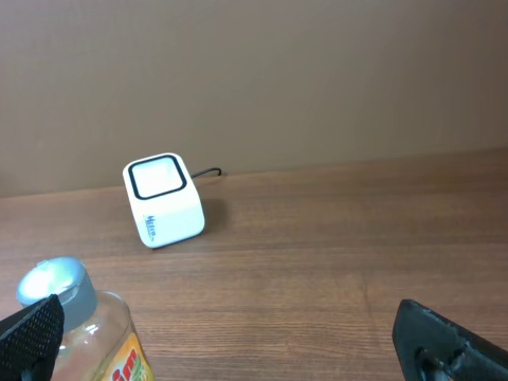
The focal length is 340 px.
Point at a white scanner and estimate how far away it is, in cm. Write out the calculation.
Position in the image: (164, 200)
Endpoints: (132, 208), (194, 189)
Size in the image = sqrt((194 - 132)**2 + (208 - 189)**2) = 65 px
Actual size ~ 8.7 cm
Distance = focal length * actual size / size in the image = 340 * 8.7 / 65 = 45.5 cm
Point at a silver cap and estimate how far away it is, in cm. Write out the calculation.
Position in the image: (58, 276)
Endpoints: (30, 271), (95, 309)
Size in the image = sqrt((95 - 30)**2 + (309 - 271)**2) = 75 px
Actual size ~ 3.6 cm
Distance = focal length * actual size / size in the image = 340 * 3.6 / 75 = 16.3 cm
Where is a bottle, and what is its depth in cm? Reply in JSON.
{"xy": [101, 355], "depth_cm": 16.9}
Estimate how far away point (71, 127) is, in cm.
62.8
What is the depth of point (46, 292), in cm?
15.4
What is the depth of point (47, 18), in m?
0.54
